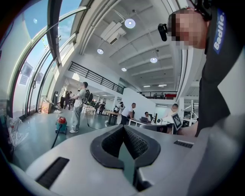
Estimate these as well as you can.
Tell me the distance from the camera to the point at (150, 70). I need it in meters. Answer in JSON. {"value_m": 6.47}
Determine whether the point at (98, 67) is positioned at a distance of less than 2.3 meters from the camera. Answer in JSON. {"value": false}
camera to the point at (76, 63) distance pls
I need it in meters. Answer in JSON. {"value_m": 3.69}
Say the depth of the point at (82, 77). I need it in meters. Answer in JSON. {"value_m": 4.16}
Is it the point at (135, 75) or the point at (137, 108) that's closer to the camera? Answer in JSON. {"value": "point at (137, 108)"}
Guess how far the point at (132, 85) is from the lens. I need it in meters. Answer in JSON. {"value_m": 9.06}
